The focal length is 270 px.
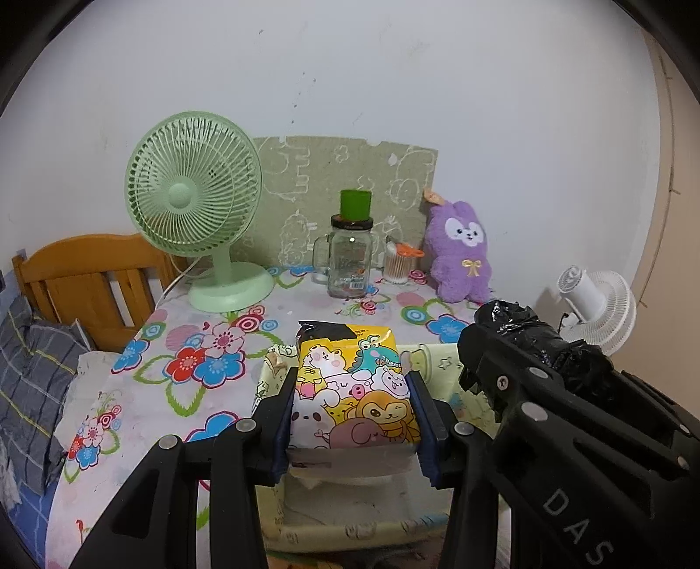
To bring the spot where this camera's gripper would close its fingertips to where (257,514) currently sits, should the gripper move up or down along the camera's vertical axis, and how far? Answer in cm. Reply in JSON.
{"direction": "down", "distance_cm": 1.8}

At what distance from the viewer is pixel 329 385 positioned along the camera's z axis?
100 millimetres

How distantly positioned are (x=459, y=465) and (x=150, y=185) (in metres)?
0.413

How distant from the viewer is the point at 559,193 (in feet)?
1.764

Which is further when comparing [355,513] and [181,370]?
[181,370]

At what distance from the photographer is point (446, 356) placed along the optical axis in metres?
0.238

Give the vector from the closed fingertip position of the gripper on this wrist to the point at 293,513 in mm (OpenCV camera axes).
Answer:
(-49, 137, 40)

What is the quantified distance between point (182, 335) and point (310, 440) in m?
0.375

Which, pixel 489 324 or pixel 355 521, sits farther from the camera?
pixel 355 521

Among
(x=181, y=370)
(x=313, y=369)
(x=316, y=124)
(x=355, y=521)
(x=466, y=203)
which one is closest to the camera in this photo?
(x=313, y=369)

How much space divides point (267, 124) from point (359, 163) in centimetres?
20.5

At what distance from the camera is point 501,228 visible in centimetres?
58.7

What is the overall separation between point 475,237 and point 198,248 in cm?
49.8

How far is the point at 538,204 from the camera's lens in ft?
1.819

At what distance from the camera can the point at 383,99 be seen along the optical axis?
41.7 centimetres

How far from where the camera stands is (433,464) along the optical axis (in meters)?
0.068

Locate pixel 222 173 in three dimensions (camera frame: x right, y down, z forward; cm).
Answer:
(-16.4, -16.7, 28.1)

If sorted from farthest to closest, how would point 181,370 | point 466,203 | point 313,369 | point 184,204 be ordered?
1. point 466,203
2. point 181,370
3. point 184,204
4. point 313,369

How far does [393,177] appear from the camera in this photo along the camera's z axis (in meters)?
0.510

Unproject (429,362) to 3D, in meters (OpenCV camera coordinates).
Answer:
(0.071, 0.052, 0.238)

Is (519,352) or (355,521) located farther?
(355,521)

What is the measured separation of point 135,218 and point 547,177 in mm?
895

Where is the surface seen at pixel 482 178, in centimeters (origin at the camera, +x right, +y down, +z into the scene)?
(29.7, -29.3, 51.7)

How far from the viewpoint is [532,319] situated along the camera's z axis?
4.18 inches

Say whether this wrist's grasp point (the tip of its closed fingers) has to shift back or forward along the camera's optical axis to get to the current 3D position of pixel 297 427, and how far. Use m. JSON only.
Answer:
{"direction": "back", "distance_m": 0.046}

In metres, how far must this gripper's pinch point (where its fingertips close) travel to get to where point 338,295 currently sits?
0.355

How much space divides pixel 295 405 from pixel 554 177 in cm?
80.2
